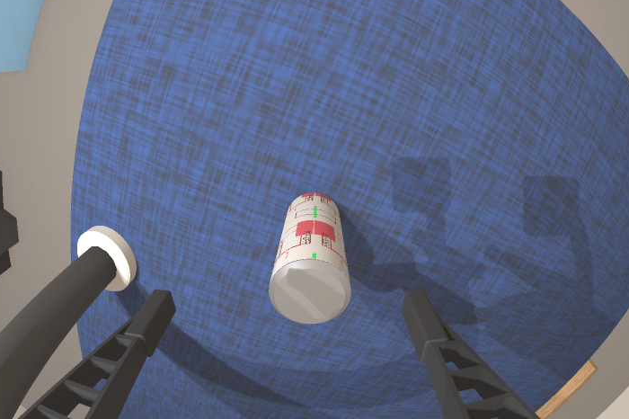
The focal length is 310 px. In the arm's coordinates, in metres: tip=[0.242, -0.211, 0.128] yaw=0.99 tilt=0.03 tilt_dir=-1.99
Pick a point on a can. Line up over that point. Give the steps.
Can: pixel (311, 262)
Spot straight below the gripper: (306, 168)
Gap right in the image: about 0.008 m
Gap up in the image: about -0.025 m
Image right, in the arm's axes = (cos(yaw), sin(yaw)) = (cos(0.99), sin(0.99)) = (0.549, 0.836)
Image up, in the arm's axes = (-sin(yaw), cos(yaw)) = (-0.836, 0.549)
Move = gap right * image right + gap up * image up = 0.008 * (0.549, 0.836) + (-0.025) * (-0.836, 0.549) = (0.025, -0.007) m
Target = tip + move = (0.242, -0.211) + (0.025, -0.007) = (0.267, -0.218) m
Distance to move = sqrt(0.025^2 + (-0.007)^2) = 0.026 m
Lined up before the move (within 0.02 m)? 0.026 >= 0.02, so no
